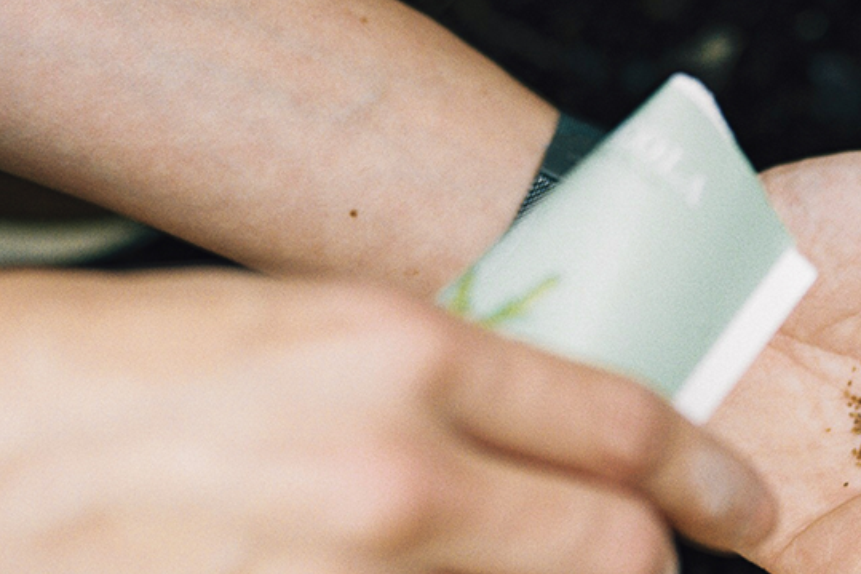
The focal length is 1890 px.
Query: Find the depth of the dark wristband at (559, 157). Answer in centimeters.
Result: 48.0 centimeters.
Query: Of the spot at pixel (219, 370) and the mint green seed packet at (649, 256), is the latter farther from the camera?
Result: Yes.
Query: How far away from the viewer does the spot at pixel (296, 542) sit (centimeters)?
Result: 32.6 centimeters.
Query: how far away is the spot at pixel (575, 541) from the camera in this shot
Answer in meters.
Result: 0.340 meters.
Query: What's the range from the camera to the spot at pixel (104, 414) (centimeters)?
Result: 32.7 centimeters.
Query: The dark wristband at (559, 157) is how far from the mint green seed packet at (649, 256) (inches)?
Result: 3.7 inches.
